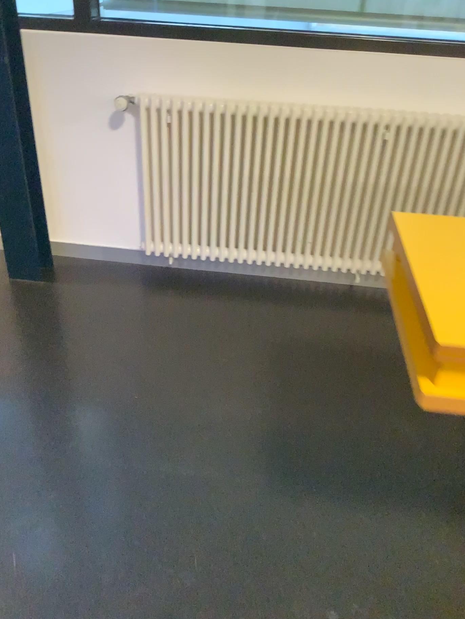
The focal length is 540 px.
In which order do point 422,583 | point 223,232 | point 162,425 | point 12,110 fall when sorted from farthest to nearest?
point 223,232, point 12,110, point 162,425, point 422,583

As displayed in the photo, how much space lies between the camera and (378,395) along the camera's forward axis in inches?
79.8

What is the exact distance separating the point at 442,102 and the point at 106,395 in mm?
1760

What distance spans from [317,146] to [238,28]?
581 millimetres

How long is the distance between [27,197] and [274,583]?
1.89 metres

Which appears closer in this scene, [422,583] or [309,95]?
[422,583]

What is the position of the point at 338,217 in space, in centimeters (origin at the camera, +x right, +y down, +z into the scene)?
(49, -43, 250)

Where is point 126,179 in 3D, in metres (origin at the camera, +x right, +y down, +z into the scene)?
(-0.50, -0.62, 2.57)

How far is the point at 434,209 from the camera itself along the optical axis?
2.37 m

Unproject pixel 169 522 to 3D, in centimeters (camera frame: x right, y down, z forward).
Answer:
(-18, 60, 152)

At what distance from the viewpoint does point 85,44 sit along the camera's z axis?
2.27m

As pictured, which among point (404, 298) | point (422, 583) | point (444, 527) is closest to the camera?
point (404, 298)

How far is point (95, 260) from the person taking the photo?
2783 millimetres

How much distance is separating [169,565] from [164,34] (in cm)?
199

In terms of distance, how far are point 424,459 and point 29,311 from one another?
1705mm

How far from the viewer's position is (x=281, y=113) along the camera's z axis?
226 centimetres

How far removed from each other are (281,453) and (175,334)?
0.77m

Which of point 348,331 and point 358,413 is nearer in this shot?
point 358,413

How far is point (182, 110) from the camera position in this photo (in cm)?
230

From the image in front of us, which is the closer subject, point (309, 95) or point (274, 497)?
point (274, 497)

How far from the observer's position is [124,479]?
5.37 ft

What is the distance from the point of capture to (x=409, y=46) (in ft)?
7.06

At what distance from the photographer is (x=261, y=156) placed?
238 centimetres
